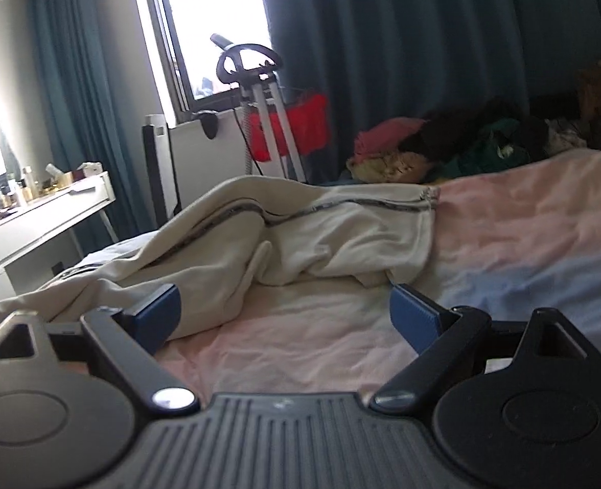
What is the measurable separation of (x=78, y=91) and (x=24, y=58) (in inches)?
20.76

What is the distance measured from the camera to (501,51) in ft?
4.41

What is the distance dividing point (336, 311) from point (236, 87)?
3.300ft

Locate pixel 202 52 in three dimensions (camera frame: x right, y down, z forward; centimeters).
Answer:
(-52.4, -102.0, 180.0)

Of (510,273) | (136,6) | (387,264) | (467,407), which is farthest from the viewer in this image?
(136,6)

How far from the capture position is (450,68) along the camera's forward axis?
143.9cm

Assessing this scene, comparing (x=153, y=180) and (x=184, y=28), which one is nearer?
(x=153, y=180)

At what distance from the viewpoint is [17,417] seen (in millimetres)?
45

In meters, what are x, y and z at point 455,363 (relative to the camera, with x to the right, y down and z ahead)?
(0.032, 0.025, 0.072)

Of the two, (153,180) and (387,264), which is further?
(153,180)

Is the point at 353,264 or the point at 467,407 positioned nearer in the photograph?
the point at 467,407

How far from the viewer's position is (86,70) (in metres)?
1.80

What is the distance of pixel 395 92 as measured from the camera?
1.54m

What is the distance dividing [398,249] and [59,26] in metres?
2.39

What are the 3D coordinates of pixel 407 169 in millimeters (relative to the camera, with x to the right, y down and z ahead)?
(376, -256, 1273)

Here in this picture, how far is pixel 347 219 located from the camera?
22.51 inches

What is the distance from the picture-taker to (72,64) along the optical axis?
174.5 centimetres

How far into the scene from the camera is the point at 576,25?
1.19 m

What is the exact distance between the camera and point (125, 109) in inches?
75.10

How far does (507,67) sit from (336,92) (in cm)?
80.1

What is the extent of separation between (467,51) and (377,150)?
63.6 centimetres

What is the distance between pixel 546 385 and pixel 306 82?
1725 mm

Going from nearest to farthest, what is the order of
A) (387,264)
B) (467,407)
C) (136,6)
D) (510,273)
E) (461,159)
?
(467,407) < (510,273) < (387,264) < (461,159) < (136,6)
